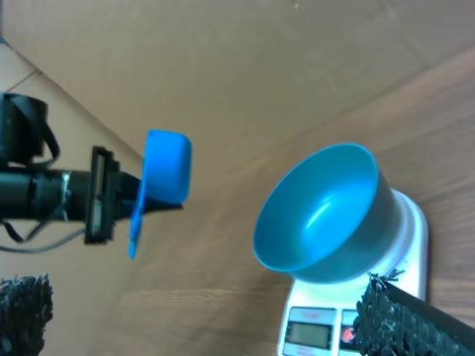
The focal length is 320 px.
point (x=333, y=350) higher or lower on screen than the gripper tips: lower
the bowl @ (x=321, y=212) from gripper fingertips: 35.6 centimeters
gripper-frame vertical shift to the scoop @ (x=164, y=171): 6.3 centimeters down
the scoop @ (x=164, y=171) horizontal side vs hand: left
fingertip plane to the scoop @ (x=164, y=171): 23.4 centimeters
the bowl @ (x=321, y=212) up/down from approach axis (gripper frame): 14.5 centimeters down
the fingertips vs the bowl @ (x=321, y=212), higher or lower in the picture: lower
